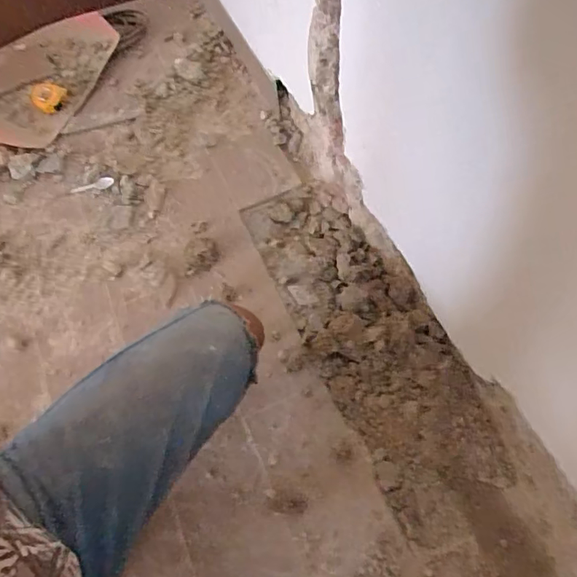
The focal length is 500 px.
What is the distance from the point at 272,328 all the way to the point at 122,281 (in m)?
0.30

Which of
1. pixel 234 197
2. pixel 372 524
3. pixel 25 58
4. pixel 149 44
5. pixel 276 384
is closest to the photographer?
pixel 372 524

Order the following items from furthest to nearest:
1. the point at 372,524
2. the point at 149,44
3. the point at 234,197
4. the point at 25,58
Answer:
the point at 149,44 → the point at 25,58 → the point at 234,197 → the point at 372,524

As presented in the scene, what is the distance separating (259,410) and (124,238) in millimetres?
436

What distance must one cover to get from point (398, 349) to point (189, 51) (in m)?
0.87

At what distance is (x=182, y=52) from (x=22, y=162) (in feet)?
1.49

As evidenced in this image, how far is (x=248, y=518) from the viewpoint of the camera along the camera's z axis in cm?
74.2

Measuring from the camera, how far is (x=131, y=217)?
3.277 ft

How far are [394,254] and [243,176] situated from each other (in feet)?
1.18

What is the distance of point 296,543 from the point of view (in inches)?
28.37

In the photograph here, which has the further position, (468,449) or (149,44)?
(149,44)

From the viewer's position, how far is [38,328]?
0.90 meters

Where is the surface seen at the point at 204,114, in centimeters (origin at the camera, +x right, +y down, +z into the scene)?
(-18.6, -38.5, 110.2)

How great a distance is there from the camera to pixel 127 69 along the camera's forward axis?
118.0cm

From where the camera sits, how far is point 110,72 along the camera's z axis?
1178mm

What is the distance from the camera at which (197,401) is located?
60.1 cm

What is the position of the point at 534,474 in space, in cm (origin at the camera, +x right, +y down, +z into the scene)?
(35.4, 26.8, 71.8)

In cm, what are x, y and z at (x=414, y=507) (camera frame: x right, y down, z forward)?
(18.6, 32.3, 73.4)

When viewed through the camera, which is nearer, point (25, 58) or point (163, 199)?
point (163, 199)

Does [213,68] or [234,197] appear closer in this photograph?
[234,197]

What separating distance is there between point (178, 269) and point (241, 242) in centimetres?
13.3

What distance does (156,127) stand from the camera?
109.1cm

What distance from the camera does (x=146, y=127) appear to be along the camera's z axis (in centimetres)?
109.5
